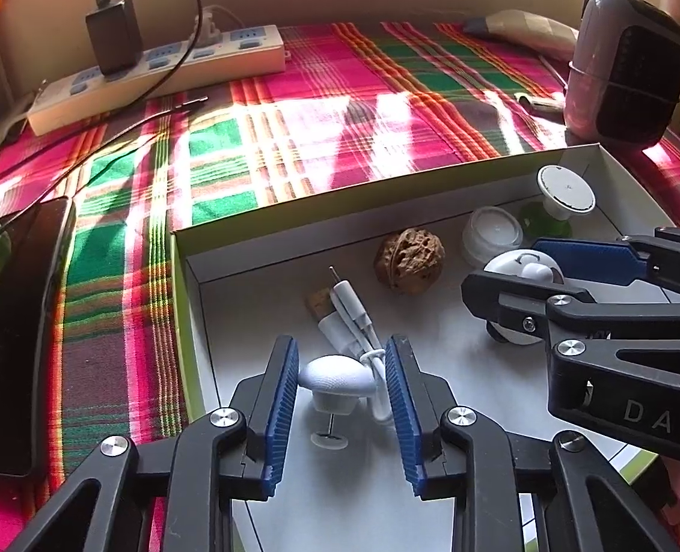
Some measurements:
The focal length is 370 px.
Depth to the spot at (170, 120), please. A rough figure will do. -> 24 centimetres
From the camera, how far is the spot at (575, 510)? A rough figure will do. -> 5 centimetres
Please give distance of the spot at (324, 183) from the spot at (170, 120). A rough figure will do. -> 14 centimetres
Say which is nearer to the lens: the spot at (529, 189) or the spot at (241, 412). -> The spot at (241, 412)
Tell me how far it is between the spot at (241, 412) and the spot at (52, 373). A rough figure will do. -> 12 centimetres
